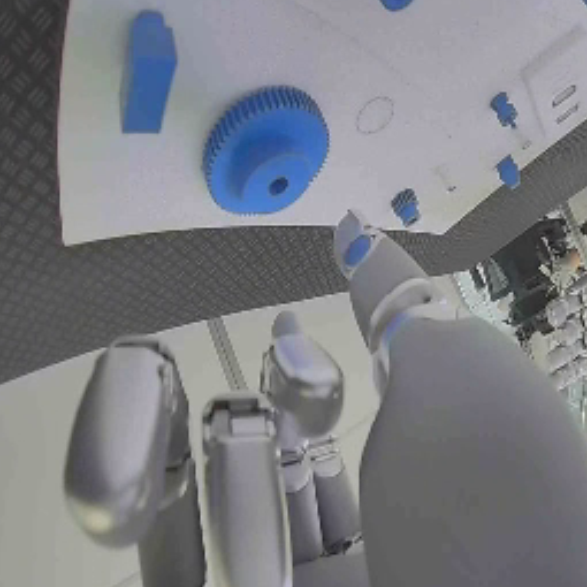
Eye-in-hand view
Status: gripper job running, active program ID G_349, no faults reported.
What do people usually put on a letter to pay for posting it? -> A postage stamp
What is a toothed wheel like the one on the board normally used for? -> Passing turning motion between machine parts
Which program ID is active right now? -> G_349
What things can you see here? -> I can see a grey robotic hand, a blue gear, a tall blue block and some small blue parts on a white board, with a dark textured mat around it.
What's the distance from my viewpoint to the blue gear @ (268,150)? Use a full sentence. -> The blue gear @ (268,150) lies at roughly 13.3 cm from the camera.
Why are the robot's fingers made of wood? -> They aren't wood; the fingers look smooth and silvery grey.
